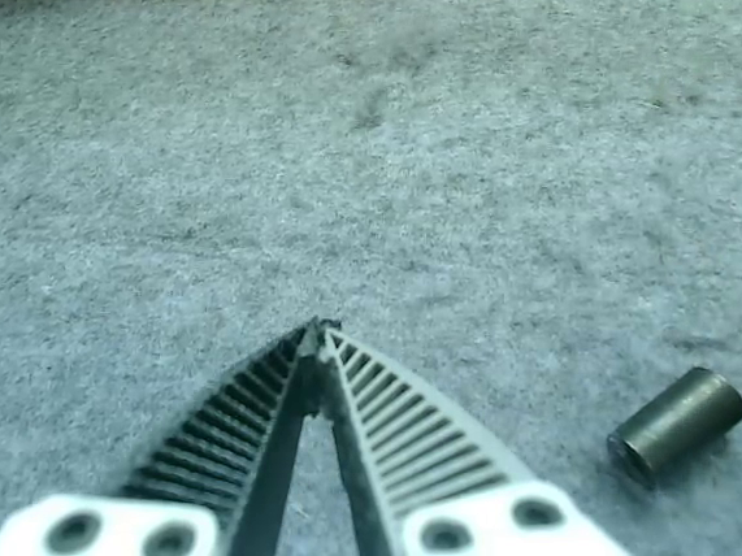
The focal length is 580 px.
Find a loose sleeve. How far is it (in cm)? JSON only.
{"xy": [677, 424], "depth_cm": 15.7}
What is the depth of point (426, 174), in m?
0.240
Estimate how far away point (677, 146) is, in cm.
22.8
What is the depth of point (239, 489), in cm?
8.2
